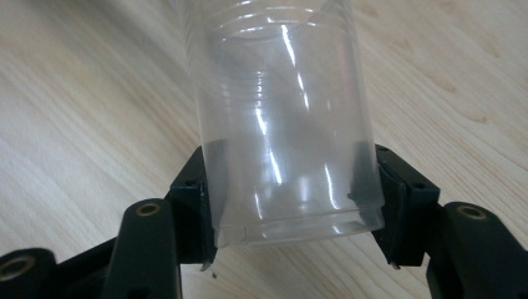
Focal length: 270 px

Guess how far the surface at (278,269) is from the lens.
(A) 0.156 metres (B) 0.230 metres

(A)

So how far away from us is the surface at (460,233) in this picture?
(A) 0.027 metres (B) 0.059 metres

(B)

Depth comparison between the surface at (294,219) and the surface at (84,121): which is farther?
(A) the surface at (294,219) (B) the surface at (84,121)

(B)

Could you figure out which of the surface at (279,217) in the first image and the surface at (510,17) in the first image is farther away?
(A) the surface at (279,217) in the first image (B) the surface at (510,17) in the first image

(B)

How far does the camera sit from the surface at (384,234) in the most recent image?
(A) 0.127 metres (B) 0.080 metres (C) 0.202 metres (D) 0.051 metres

(B)

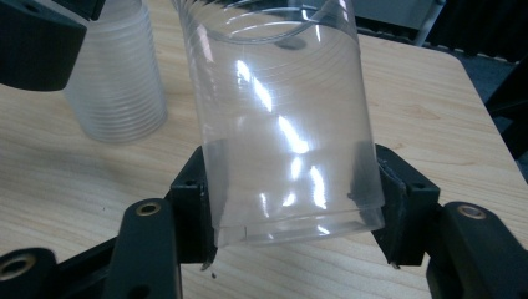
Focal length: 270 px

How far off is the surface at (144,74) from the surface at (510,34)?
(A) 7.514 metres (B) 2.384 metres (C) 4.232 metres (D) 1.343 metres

(B)

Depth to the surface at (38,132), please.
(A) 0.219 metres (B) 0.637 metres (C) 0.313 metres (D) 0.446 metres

(A)

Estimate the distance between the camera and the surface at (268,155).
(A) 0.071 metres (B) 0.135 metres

(A)

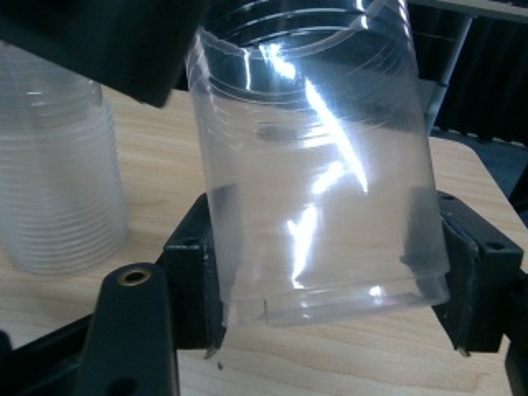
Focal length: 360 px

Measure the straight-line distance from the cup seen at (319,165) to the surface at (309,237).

0.014 metres.

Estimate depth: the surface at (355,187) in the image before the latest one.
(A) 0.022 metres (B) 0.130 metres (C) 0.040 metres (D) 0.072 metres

(D)

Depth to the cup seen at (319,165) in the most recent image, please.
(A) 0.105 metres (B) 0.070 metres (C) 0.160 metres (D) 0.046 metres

(B)

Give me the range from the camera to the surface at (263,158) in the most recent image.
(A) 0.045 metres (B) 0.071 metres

(B)

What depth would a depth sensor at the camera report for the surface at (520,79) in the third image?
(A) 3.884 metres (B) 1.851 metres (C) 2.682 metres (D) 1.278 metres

(B)

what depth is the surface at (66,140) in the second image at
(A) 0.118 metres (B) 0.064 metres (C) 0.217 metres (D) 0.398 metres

(C)

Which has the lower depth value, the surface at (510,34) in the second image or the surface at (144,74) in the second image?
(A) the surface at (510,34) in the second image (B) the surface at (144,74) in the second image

(B)

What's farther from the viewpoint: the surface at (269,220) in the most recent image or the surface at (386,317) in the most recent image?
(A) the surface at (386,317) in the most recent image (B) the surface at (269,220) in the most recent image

(A)

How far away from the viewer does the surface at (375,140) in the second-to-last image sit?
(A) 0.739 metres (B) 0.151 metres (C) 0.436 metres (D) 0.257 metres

(D)

